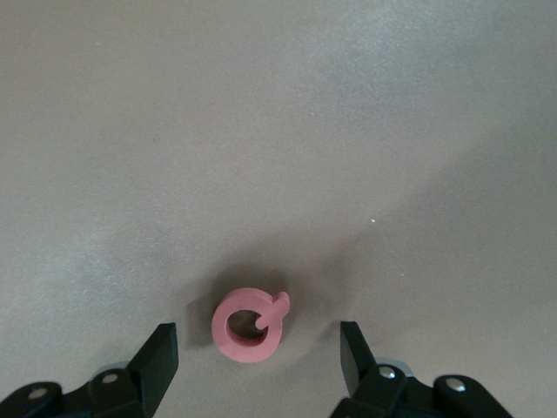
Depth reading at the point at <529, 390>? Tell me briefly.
159 mm.
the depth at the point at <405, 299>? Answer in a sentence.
Its depth is about 157 mm.
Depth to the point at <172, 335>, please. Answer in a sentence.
It's 146 mm away.
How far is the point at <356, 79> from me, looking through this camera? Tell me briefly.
Depth: 146 mm.
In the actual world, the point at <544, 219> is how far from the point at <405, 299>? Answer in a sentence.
My estimate is 71 mm.
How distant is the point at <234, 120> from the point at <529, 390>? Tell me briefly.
Somewhere around 188 mm.
